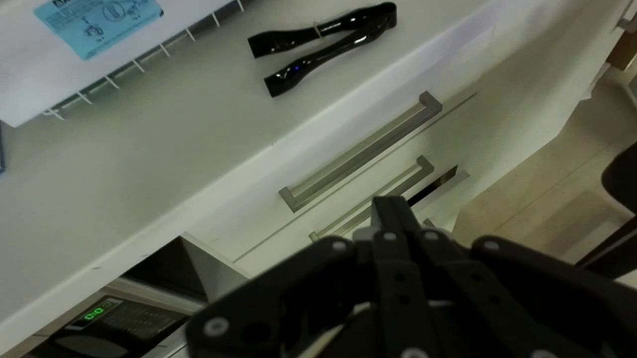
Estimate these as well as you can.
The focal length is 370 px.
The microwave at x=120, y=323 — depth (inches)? around 21.8 in
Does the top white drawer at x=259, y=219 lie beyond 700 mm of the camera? no
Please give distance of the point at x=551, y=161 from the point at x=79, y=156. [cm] around 135.9 cm
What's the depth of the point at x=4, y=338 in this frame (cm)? around 35.4 cm
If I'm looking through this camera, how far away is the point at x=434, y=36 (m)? around 0.383 m
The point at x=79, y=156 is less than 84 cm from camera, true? yes
